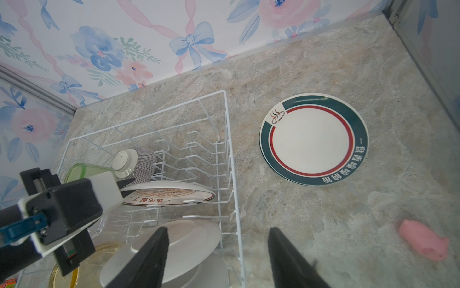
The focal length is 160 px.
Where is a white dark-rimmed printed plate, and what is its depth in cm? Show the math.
Location: (313, 137)
Endpoints: (314, 93), (314, 185)
Apparent size = 185 - 93 = 92 px
Real size ~ 17.7 cm
Distance from the camera = focal length * real size / apparent size = 160 * 17.7 / 92 = 30.8 cm
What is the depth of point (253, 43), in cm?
48.6
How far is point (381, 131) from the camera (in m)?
0.29
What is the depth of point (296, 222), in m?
0.28
